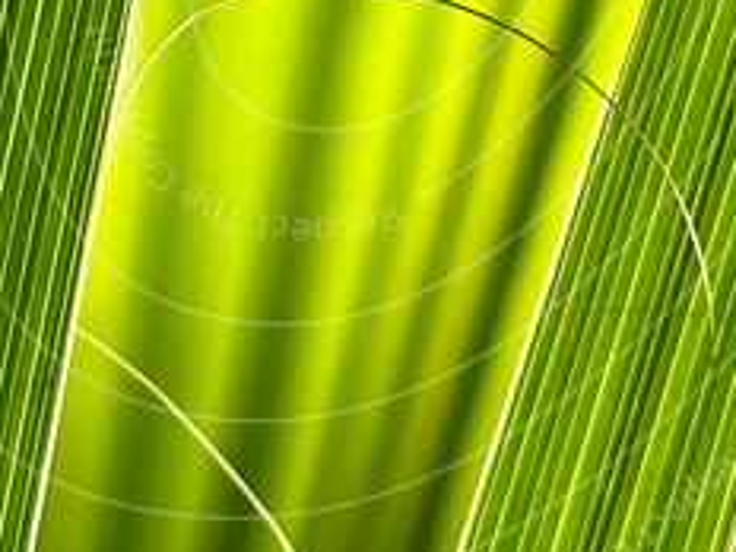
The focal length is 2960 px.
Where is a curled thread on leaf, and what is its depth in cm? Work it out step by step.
Position in the image: (452, 11)
Opposite edges: (191, 11), (693, 214)
Size in pixels = √((693 − 191)² + (214 − 11)²) = 541 px
Physical size ≈ 5.5 cm
Depth = focal length × physical size / size in pixels = 2960 × 5.5 / 541 = 30.1 cm
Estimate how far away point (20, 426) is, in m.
0.292
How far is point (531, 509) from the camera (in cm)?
30.6
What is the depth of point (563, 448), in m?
0.306
